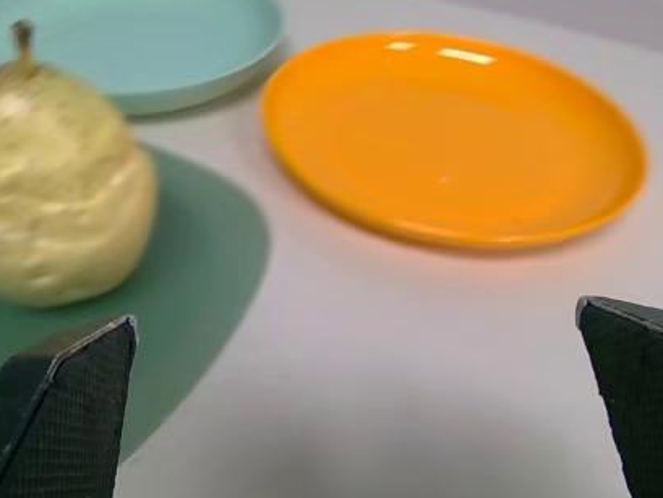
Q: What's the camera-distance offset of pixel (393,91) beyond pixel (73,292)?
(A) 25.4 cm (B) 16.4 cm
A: B
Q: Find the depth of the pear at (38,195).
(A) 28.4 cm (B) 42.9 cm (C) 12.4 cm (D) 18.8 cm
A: D
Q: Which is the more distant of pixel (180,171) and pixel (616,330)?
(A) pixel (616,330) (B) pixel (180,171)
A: B
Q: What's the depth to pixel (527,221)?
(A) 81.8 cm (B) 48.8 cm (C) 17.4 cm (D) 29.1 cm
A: D
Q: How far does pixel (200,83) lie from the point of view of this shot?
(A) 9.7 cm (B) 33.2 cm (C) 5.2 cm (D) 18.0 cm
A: B
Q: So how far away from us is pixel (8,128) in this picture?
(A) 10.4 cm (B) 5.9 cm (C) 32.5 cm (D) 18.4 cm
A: D
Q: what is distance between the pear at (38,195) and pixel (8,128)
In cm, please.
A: 2.1 cm
